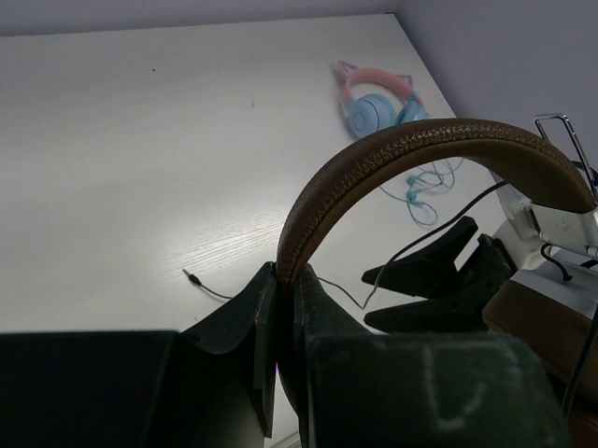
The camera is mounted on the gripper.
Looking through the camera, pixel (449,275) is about 37 centimeters away.
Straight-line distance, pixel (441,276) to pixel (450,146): 28 centimeters.
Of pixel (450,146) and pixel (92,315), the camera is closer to pixel (450,146).
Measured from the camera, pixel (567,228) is 15 centimeters away.
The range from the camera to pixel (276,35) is 73 centimeters.
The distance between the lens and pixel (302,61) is 73 centimeters.
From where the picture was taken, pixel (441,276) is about 37 centimeters away.
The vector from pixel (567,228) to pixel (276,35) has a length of 72 centimeters.
